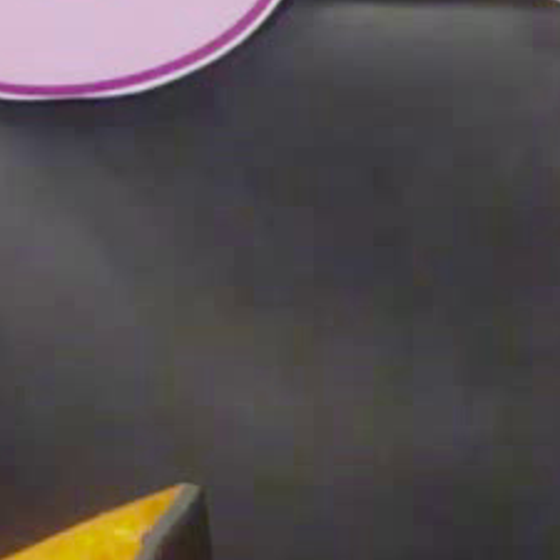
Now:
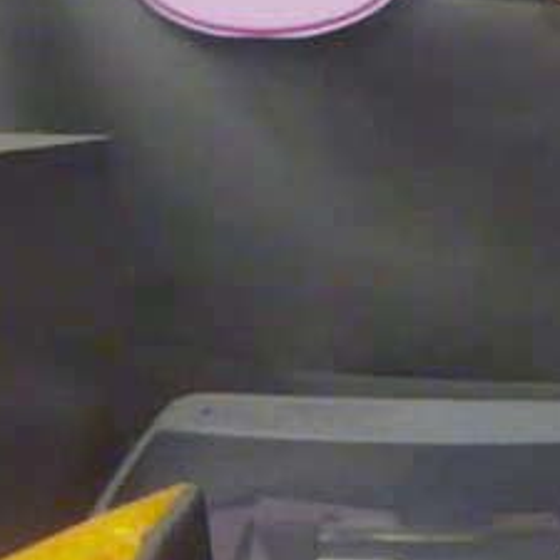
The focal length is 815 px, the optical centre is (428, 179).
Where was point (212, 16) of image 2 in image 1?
[0, 69]
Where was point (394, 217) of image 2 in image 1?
[308, 371]
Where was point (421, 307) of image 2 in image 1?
[368, 495]
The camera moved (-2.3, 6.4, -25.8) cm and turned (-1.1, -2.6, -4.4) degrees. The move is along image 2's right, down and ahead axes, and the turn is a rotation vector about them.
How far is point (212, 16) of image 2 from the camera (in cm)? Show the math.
Match in image 1: (0, 69)
Lens distortion: too large to triangulate
Depth ≈ 64.0 cm
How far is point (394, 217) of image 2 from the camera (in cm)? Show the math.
Match in image 1: (308, 371)
Lens distortion: too large to triangulate
Depth ≈ 66.5 cm
